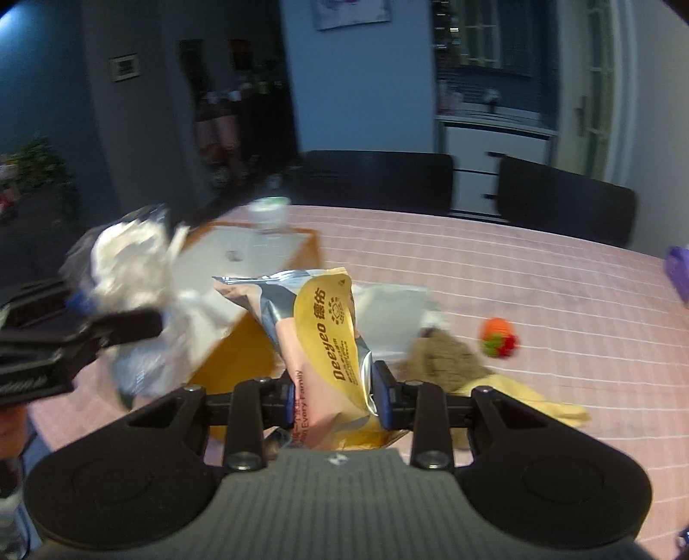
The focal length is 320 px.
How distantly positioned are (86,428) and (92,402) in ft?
0.170

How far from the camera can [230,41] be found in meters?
2.439

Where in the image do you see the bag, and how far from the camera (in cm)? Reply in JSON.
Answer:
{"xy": [129, 267], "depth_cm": 16.6}

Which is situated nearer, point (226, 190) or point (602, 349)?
point (602, 349)

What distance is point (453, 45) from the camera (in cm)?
166.3

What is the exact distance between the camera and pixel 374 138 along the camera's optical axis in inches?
73.72

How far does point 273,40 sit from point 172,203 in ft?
8.083

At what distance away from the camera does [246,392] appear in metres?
0.087

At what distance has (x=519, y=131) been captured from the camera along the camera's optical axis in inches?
61.52

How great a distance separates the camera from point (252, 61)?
2.837 meters

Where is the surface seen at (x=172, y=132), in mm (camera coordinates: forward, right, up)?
(2229, -1442, 1350)

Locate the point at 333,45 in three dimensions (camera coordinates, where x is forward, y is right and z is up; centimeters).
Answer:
(153.8, -5.0, 148.6)

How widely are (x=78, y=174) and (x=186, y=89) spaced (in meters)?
1.276

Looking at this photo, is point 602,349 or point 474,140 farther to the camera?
point 474,140

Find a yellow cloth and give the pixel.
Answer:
(526, 400)

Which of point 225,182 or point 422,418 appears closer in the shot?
point 422,418

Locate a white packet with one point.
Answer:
[392, 310]

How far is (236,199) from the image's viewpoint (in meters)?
2.800

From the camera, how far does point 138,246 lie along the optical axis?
0.171 metres

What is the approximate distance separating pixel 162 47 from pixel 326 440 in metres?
3.074
